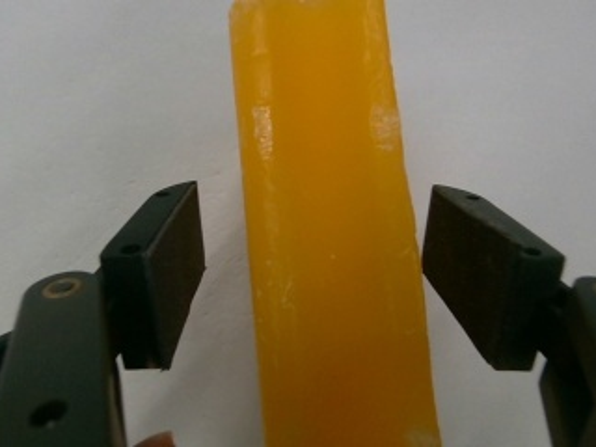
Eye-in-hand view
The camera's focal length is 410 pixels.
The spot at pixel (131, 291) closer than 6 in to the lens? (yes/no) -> Yes.
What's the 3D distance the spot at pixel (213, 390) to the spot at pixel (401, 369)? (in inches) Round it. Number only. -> 3
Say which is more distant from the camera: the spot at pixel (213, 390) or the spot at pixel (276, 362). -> spot at pixel (213, 390)
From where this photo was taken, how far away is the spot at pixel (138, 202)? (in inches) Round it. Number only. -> 5
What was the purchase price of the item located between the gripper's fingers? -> The price of the item cannot be determined from the photo.
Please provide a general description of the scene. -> A long, glossy, orange-yellow block extends from the top of the view to the bottom, resting on a plain white surface. Dark gripper fingers are visible on the left and right sides of the block. A small reddish shape is partly visible at the bottom edge, to the left of the block.
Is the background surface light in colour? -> Yes, it is.
